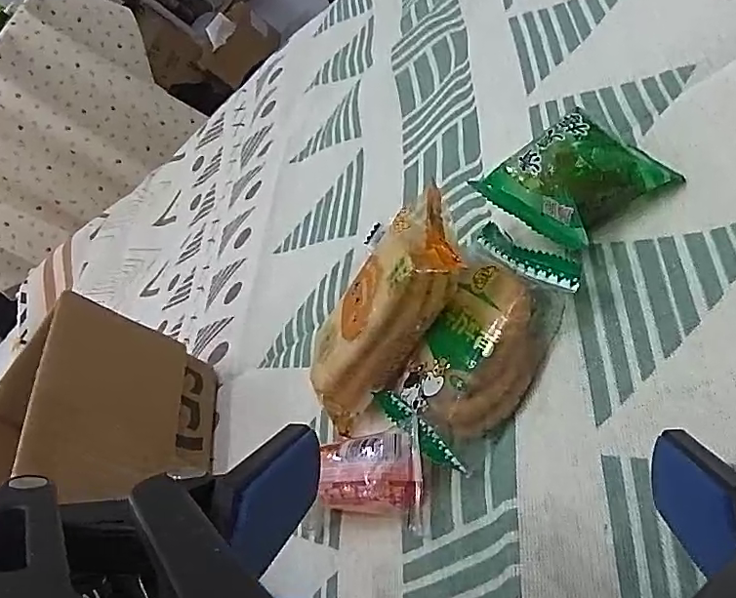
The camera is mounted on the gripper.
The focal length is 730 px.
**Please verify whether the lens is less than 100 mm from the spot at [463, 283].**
nope

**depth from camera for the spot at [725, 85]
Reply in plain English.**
220 mm, roughly.

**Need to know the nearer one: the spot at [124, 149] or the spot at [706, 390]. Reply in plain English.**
Going with the spot at [706, 390].

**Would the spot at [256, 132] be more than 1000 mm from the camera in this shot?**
nope

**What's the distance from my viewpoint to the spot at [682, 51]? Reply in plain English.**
It's about 243 mm away.

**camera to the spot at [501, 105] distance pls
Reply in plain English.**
It's 317 mm away.

